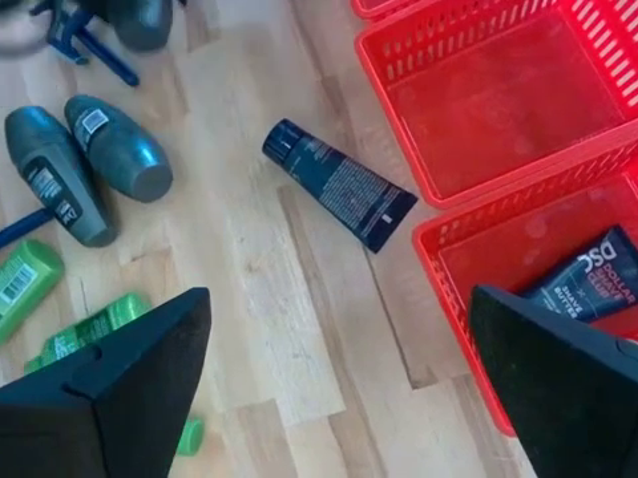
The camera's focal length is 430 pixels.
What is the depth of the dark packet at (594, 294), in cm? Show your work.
Actual span ≈ 3.6 cm
Edges: (570, 259), (608, 314)
Span in the image = √((608 - 570)² + (314 - 259)²) = 67 px
Depth = focal length · actual span / span in the image = 430 · 3.6 / 67 = 23.1 cm
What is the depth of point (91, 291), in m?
0.32
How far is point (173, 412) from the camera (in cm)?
8.3
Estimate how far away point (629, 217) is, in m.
0.26
